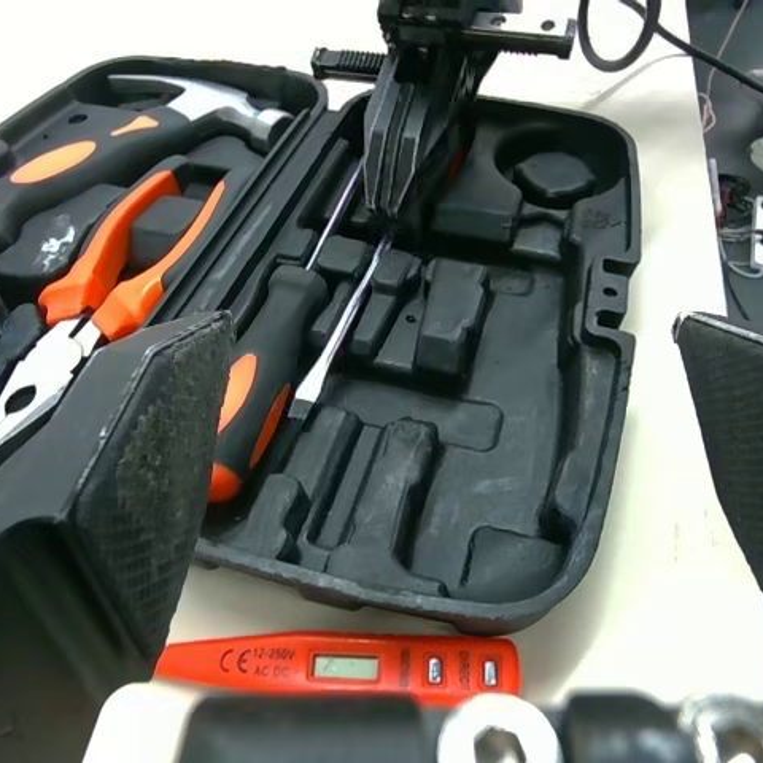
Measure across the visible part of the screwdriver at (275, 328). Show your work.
Actual size ≈ 1.8 cm
Edges: (254, 320), (304, 339)
Apparent size = sqrt((304 - 254)^2 + (339 - 320)^2) = 53 px
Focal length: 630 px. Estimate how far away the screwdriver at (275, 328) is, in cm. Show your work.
Depth = focal length * actual size / apparent size = 630 * 1.8 / 53 = 21.4 cm
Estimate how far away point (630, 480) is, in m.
0.231
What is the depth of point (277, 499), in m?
0.179
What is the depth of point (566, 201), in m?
0.272
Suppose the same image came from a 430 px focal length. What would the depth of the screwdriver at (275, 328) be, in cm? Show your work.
Depth = focal length * actual size / apparent size = 430 * 1.8 / 53 = 14.6 cm
